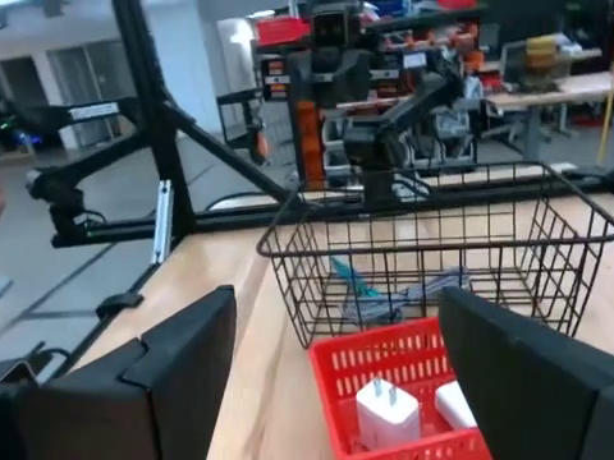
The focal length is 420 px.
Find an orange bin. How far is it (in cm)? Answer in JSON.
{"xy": [395, 353], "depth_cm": 33.8}
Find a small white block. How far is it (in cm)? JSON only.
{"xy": [388, 404], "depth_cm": 27.0}
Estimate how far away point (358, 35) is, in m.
0.528
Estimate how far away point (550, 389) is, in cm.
6.6
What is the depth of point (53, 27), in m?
4.360
